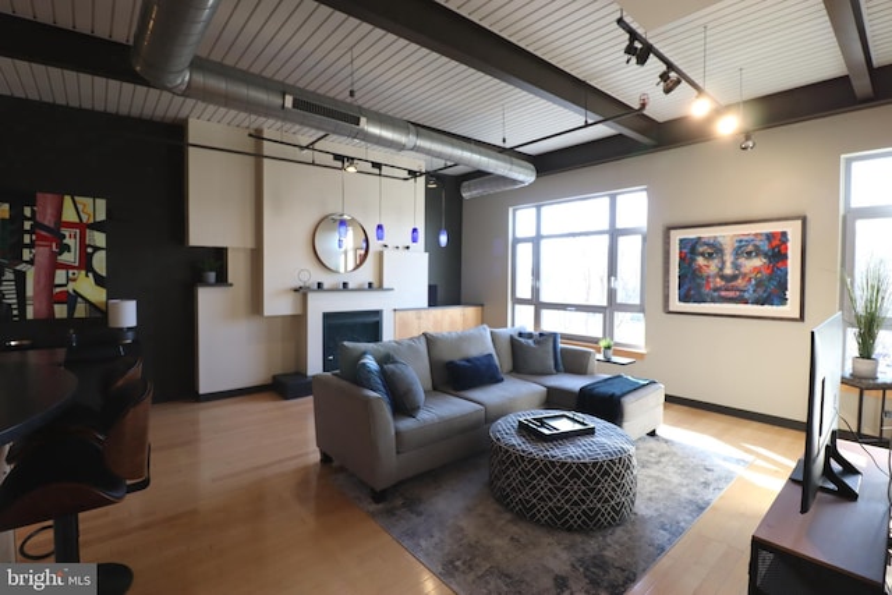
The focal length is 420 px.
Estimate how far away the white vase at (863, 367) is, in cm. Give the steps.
Edges: (851, 367), (878, 367)
True span: about 23.0 cm
Span in pixels = 878 - 851 = 27 px
Distance = focal length * true span / span in pixels = 420 * 23.0 / 27 = 357.8 cm
